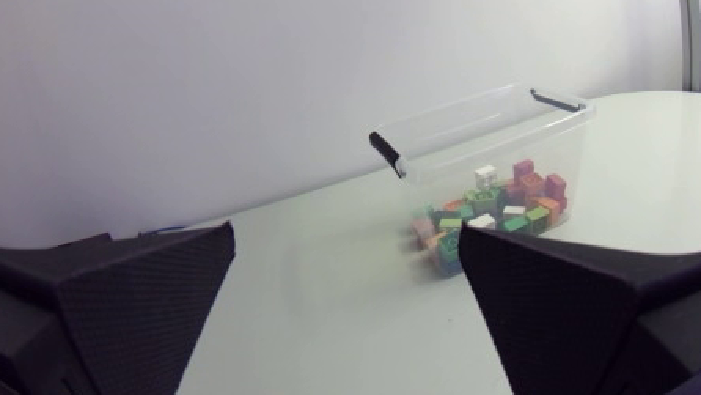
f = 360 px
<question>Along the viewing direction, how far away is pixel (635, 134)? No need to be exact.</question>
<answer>Pixel (635, 134) sits about 24in away.</answer>
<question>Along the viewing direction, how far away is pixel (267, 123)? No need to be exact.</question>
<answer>Pixel (267, 123) sits about 29in away.</answer>
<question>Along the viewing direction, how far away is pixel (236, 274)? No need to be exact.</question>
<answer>Pixel (236, 274) sits about 23in away.</answer>
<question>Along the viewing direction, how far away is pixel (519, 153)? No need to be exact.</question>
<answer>Pixel (519, 153) sits about 15in away.</answer>
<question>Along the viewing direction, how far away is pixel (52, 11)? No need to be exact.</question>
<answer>Pixel (52, 11) sits about 20in away.</answer>
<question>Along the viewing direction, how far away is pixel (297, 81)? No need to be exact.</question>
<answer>Pixel (297, 81) sits about 27in away.</answer>
